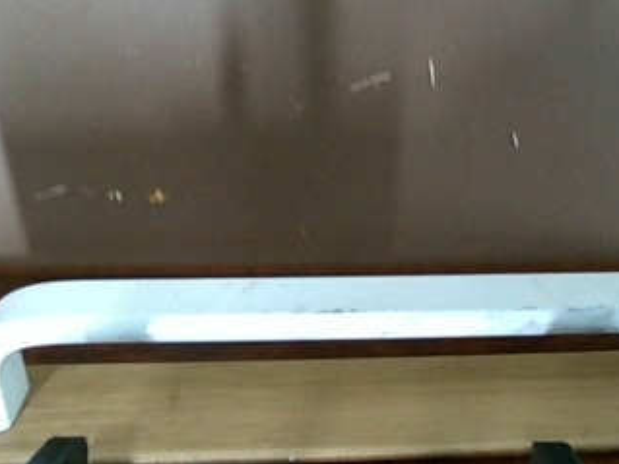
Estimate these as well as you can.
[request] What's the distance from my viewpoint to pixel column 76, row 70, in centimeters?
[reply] 29.5
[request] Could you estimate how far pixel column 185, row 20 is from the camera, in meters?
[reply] 0.283
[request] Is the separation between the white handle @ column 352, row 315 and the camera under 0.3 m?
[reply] Yes.
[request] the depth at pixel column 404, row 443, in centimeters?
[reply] 17.8
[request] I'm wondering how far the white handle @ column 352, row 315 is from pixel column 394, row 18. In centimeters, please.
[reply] 15.5
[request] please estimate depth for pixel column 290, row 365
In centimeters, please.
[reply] 20.2
